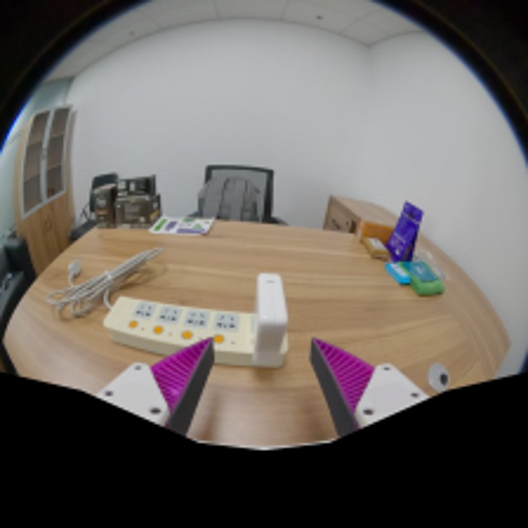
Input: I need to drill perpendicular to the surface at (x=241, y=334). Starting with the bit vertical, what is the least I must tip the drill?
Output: approximately 2°
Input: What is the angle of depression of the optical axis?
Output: approximately 31°
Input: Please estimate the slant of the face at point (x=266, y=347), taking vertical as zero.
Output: approximately 3°
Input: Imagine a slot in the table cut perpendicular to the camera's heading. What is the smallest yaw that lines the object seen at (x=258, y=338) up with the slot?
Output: approximately 3°
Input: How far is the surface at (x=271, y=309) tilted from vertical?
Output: approximately 89°
